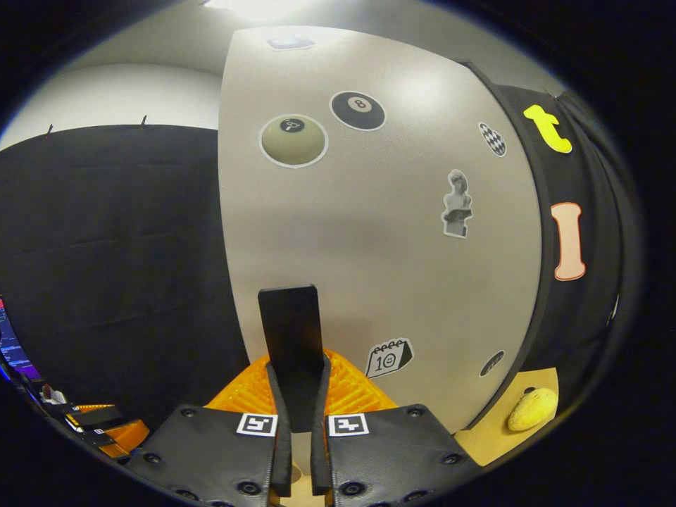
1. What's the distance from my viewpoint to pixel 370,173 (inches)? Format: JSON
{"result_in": 5.9}
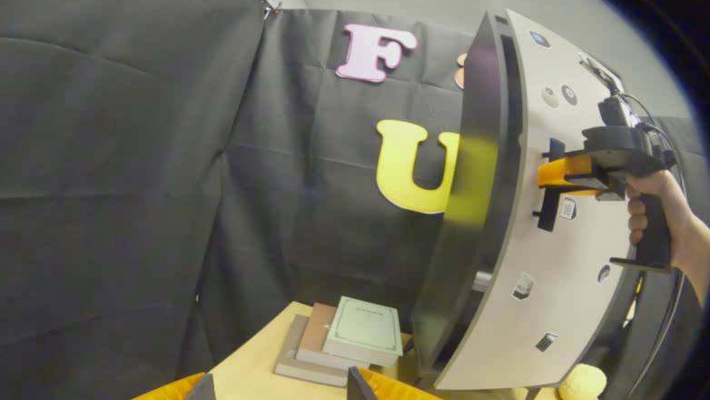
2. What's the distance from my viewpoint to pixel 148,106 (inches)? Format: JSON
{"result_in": 24.5}
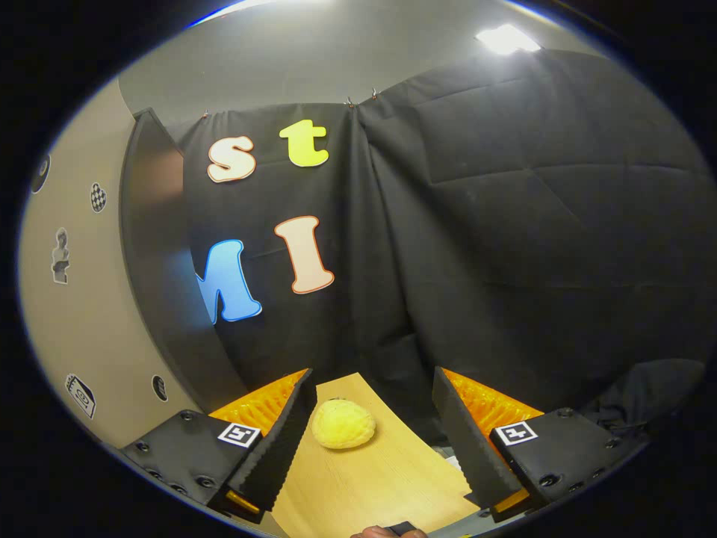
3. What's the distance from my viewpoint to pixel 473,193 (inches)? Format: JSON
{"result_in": 22.9}
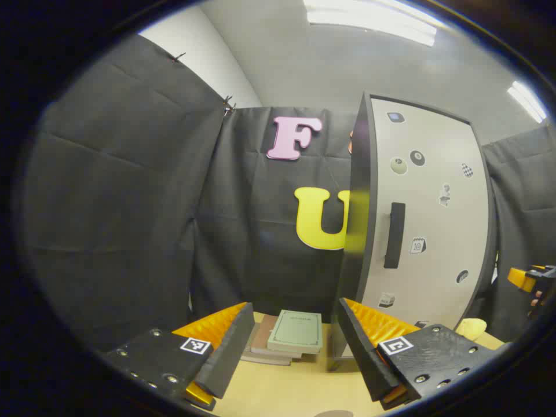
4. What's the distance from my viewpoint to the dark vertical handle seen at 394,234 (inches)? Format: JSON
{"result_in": 11.5}
